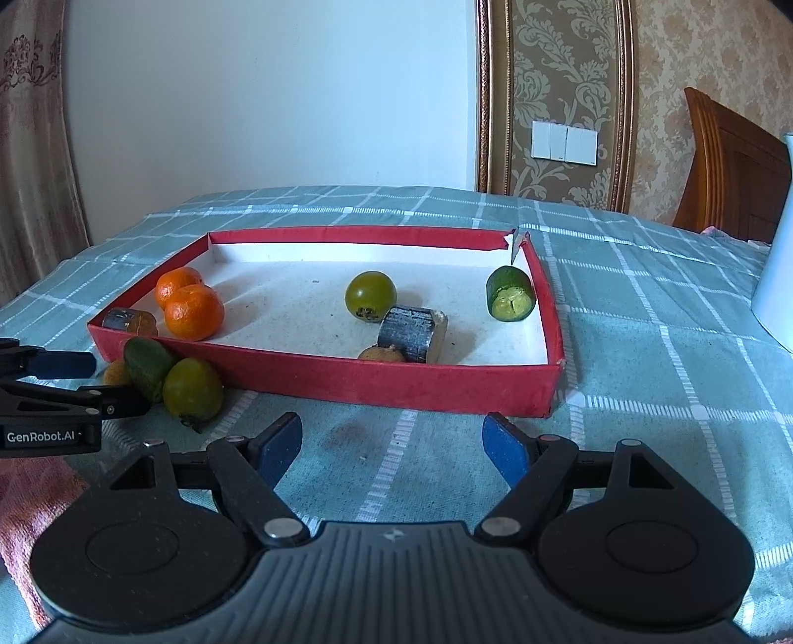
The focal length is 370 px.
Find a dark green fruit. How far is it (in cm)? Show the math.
Location: (510, 292)
Endpoints: (508, 265), (513, 321)
Size in the image = √((513 - 508)² + (321 - 265)²) = 56 px
Actual size ≈ 3.8 cm
Distance = focal length × actual size / size in the image = 370 × 3.8 / 56 = 25.1 cm
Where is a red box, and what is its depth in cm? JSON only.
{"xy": [513, 390], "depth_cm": 16.7}
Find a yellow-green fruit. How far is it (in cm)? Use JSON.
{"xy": [191, 388], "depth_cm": 16.8}
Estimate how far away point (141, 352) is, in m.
0.171
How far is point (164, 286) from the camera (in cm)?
25.2
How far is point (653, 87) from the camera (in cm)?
64.4
